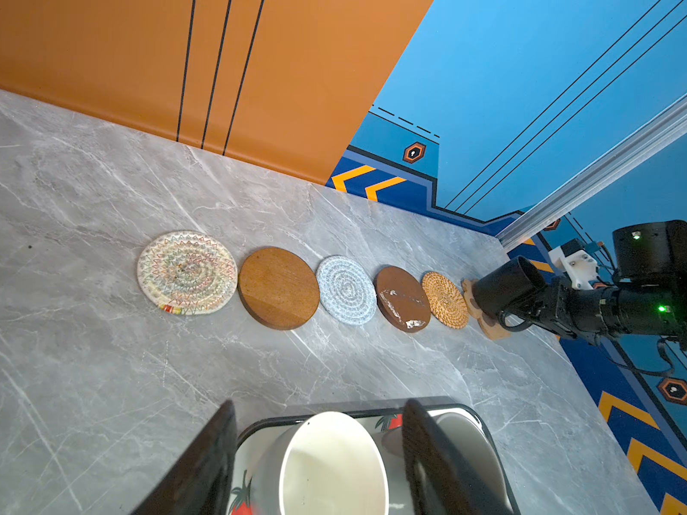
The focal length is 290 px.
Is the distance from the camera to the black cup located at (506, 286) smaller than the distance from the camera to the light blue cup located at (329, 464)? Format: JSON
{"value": false}
